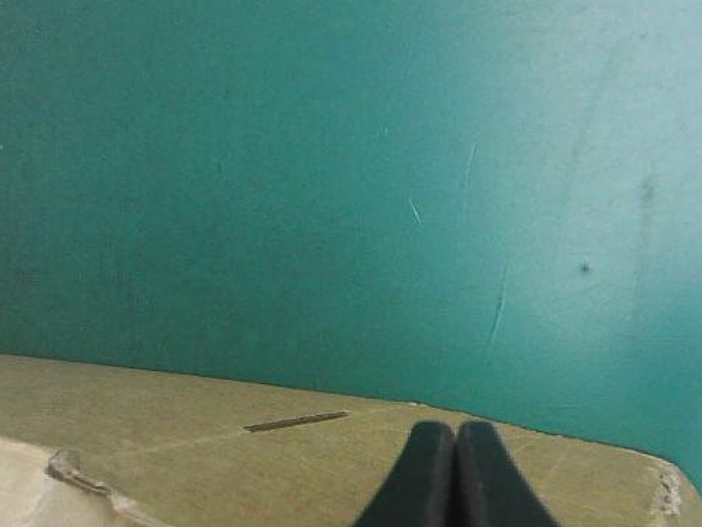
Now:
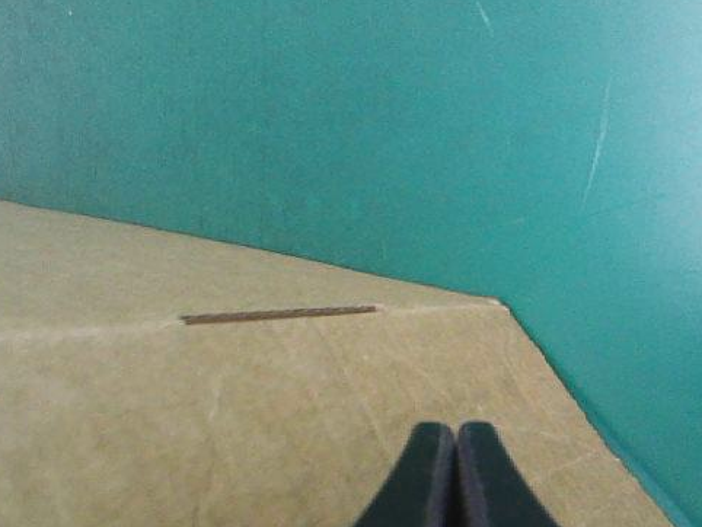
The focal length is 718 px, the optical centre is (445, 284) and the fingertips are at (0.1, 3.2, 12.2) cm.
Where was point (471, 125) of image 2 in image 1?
[399, 287]
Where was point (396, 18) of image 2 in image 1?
[339, 201]
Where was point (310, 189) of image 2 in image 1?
[252, 328]
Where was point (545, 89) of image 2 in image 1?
[460, 267]
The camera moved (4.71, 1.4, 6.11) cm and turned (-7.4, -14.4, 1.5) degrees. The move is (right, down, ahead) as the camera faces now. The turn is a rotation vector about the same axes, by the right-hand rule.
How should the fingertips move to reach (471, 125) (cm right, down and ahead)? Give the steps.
In image 1: (399, 287)
Lens distortion: small
With the camera's turn undone = (399, 287) rotated by (7.4, 14.4, -1.5) degrees = (581, 191)
Parallax in x = 581 - 471 = 110 px
Pixels from centre = 581 - 445 = 136 px
Depth = (focal length * move right - pixels from centre * move ahead) / parallax = (718 * 4.71 - 136 * 6.11) / 110 = (3381.78 - 830.96) / 110 = 2550.82 / 110 = 23.2 cm
Right of the camera = (x - centre x) * depth / focal length = (471 - 445) * 23.2 / 718 = 0.8 cm
Down from the camera = (y - centre y) * depth / focal length = (125 - 284) * 23.2 / 718 = -5.1 cm
From the fingertips = (right, down, depth) - fingertips = (0.8, -5.1, 23.2) - (0.1, 3.2, 12.2) = (0.7, -8.3, 11.0) cm
Is that point where the fingertips would close? no
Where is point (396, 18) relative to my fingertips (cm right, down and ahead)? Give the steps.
In image 1: (339, 201)
Lens distortion: small
With the camera's turn undone = (339, 201) rotated by (7.4, 14.4, -1.5) degrees = (517, 106)
Parallax in x = 517 - 396 = 121 px
Pixels from centre = 517 - 445 = 72 px
Depth = (focal length * move right - pixels from centre * move ahead) / parallax = (718 * 4.71 - 72 * 6.11) / 121 = (3381.78 - 439.92) / 121 = 2941.86 / 121 = 24.3 cm
Right of the camera = (x - centre x) * depth / focal length = (396 - 445) * 24.3 / 718 = -1.7 cm
Down from the camera = (y - centre y) * depth / focal length = (18 - 284) * 24.3 / 718 = -9.0 cm
From the fingertips = (right, down, depth) - fingertips = (-1.7, -9.0, 24.3) - (0.1, 3.2, 12.2) = (-1.8, -12.2, 12.1) cm
Is that point where the fingertips would close? no
